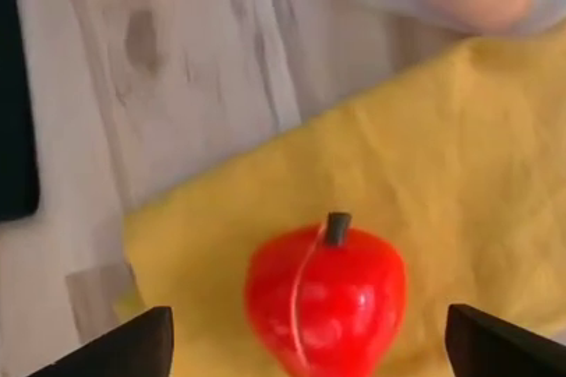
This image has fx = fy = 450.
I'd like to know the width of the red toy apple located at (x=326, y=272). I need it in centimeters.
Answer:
About 5.8 centimeters, judging by the image.
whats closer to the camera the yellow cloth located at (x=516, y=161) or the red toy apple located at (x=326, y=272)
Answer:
Going with the red toy apple.
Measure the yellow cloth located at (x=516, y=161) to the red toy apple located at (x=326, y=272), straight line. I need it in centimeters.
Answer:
Approximately 9.2 centimeters.
